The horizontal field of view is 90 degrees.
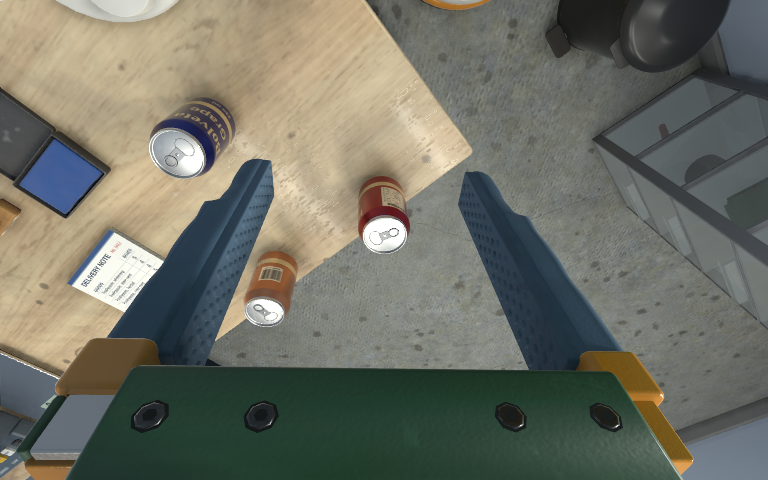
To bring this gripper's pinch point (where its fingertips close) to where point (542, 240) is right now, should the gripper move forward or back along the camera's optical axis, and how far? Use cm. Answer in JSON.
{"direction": "back", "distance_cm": 4.5}

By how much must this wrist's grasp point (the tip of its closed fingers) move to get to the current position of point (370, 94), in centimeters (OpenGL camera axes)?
(-1.1, 16.0, -32.2)

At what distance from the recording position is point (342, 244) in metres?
0.618

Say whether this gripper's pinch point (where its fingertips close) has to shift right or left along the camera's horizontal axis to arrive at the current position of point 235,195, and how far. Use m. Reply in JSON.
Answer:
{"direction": "left", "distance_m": 0.043}

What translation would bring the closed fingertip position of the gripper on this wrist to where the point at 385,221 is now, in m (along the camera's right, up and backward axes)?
(0.008, -0.002, -0.299)

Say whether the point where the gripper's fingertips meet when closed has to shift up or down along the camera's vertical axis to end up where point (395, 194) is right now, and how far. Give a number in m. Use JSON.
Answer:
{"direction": "up", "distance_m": 0.035}

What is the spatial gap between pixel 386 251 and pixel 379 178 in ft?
0.357

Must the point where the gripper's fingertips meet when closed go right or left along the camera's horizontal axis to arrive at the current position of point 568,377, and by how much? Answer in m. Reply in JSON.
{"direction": "right", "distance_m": 0.038}

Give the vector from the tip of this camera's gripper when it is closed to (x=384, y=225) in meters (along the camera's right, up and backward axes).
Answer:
(0.007, -0.007, -0.302)

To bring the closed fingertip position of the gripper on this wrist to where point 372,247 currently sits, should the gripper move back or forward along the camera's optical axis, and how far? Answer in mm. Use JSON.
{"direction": "forward", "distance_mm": 321}

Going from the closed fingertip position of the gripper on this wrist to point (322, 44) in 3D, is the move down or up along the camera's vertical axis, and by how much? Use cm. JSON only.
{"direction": "up", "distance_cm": 20.6}

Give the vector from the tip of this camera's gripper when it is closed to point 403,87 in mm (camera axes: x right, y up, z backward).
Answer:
(31, 168, -319)

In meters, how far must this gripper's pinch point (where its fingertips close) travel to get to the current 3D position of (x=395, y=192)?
0.346

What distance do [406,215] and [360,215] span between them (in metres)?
0.058

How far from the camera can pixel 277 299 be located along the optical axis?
0.533 metres

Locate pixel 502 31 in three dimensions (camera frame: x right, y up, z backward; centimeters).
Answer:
(37.6, 66.1, -121.8)

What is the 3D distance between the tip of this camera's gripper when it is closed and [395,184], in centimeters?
36.9

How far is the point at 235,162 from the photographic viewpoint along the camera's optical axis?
0.531 m

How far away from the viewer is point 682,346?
7.130 feet

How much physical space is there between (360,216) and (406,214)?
2.29 inches
